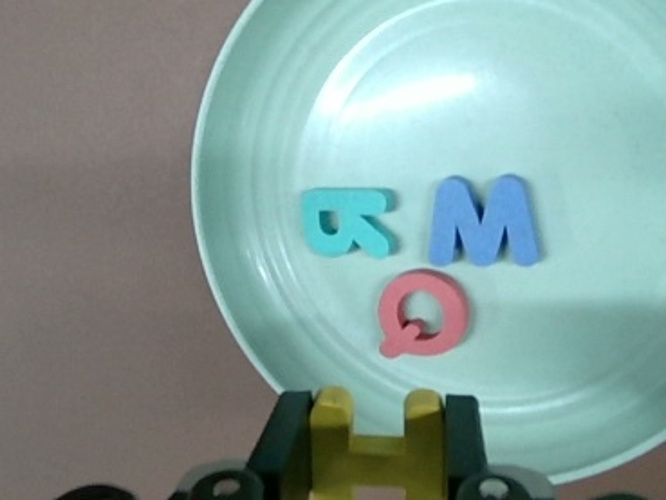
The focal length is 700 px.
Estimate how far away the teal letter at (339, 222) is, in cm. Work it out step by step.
Physical size ≈ 2.8 cm
Edges: (302, 222), (374, 222)
Size in pixels = 374 − 302 = 72 px
Distance = focal length × physical size / size in pixels = 700 × 2.8 / 72 = 27.2 cm
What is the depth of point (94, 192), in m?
0.292
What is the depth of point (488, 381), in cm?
25.8
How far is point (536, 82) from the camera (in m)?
0.239
